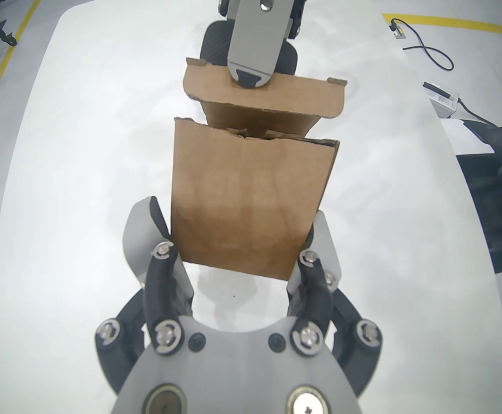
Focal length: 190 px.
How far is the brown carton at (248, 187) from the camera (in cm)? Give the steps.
Actual size: about 9.6 cm
Edges: (237, 270), (263, 87)
Size in the image = sqrt((263 - 237)^2 + (270 - 87)^2) = 185 px
Depth = focal length * actual size / size in the image = 190 * 9.6 / 185 = 9.9 cm
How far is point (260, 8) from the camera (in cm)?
6.6
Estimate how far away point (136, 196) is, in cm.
21.0
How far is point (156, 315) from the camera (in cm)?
6.5
